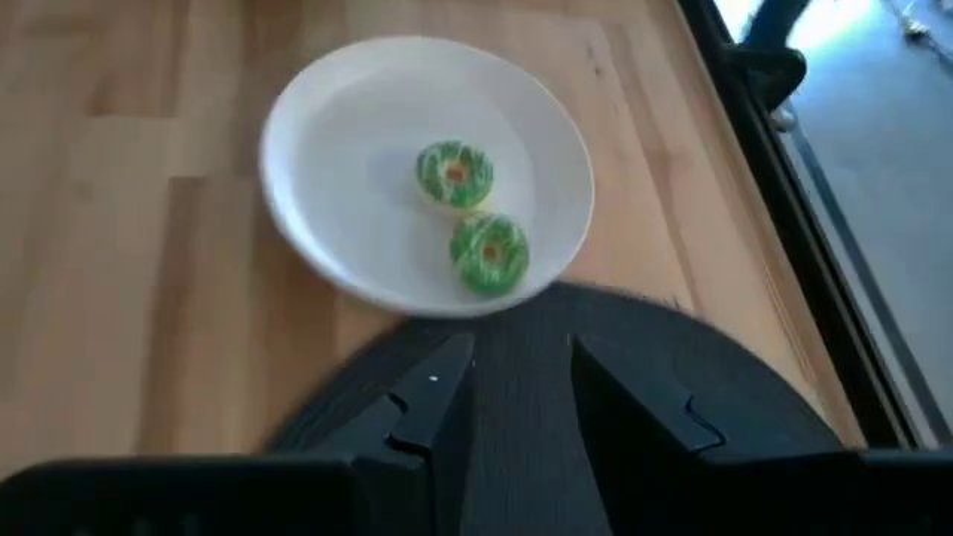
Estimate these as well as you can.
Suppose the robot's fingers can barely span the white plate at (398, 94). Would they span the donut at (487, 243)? Yes.
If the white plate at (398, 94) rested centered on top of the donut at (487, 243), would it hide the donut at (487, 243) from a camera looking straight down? Yes.
